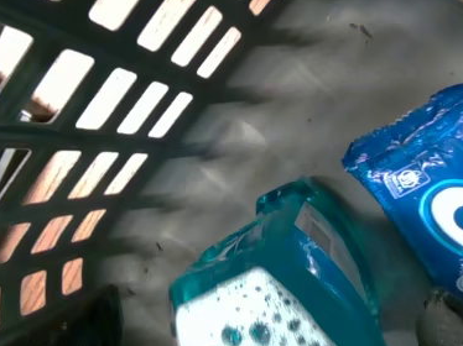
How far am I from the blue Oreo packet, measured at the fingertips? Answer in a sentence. The blue Oreo packet lies roughly 0.101 metres from the fingertips.
